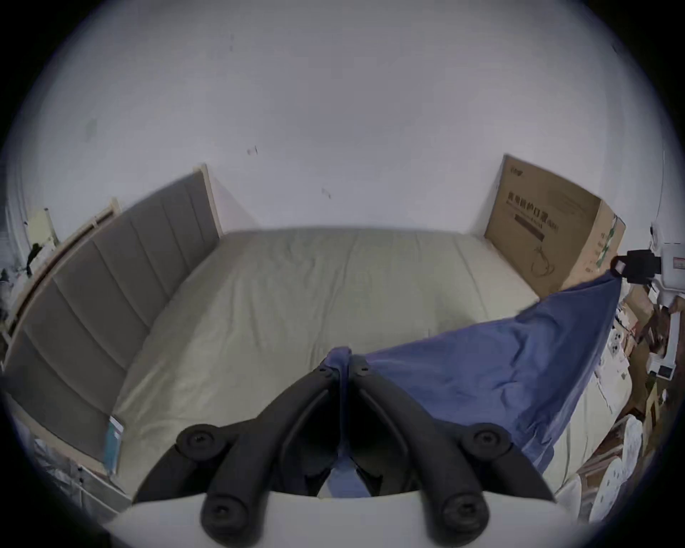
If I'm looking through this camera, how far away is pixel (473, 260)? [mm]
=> 773
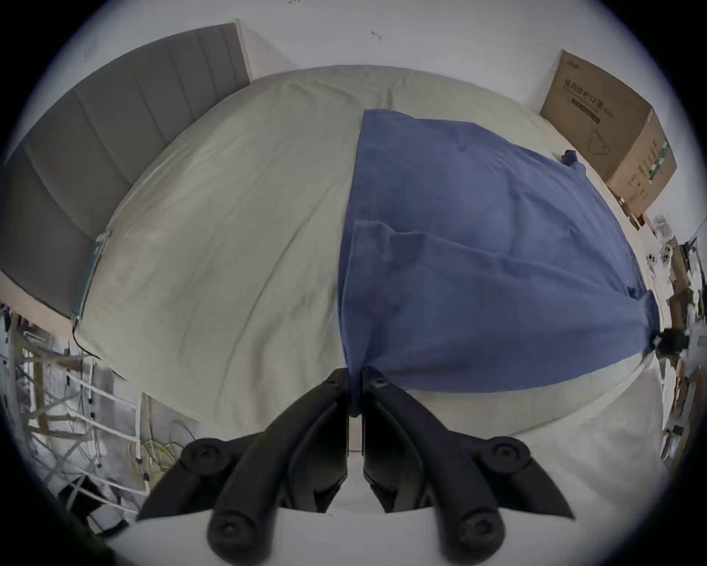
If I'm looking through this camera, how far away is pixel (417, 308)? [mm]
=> 141
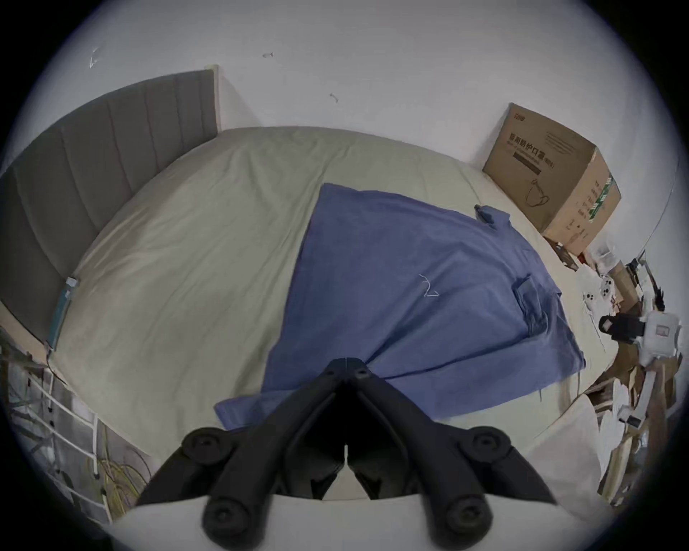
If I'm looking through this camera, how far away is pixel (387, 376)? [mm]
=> 196
